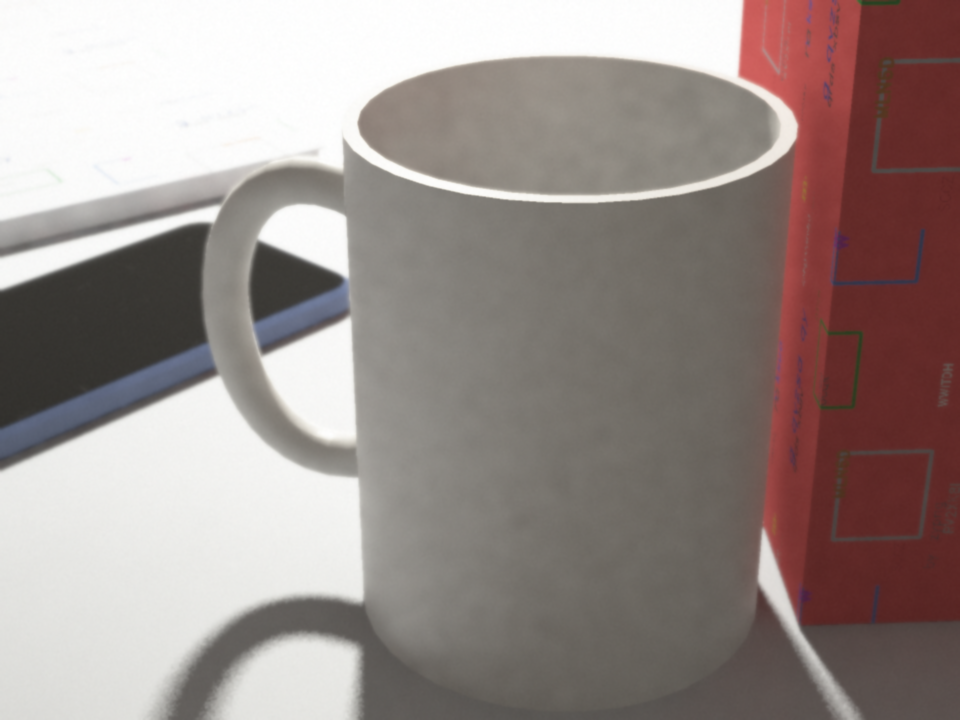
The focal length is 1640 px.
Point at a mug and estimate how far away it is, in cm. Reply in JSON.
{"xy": [543, 363], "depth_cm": 28.8}
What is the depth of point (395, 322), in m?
0.30
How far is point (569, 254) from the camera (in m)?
0.28
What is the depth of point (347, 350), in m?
0.46
